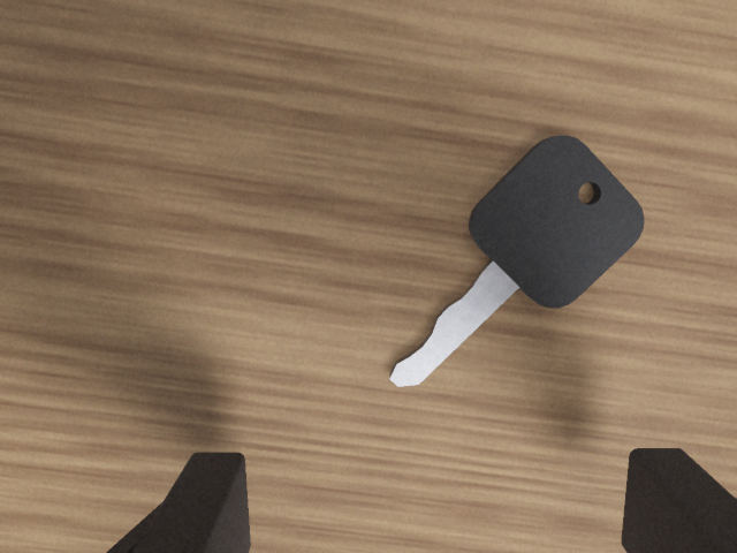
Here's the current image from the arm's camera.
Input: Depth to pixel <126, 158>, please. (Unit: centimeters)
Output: 9.6 centimetres.
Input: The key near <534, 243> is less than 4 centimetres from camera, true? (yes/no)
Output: No.
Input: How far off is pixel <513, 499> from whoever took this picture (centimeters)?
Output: 10.9 centimetres.
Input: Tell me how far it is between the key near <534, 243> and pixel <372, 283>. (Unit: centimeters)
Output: 3.0 centimetres.
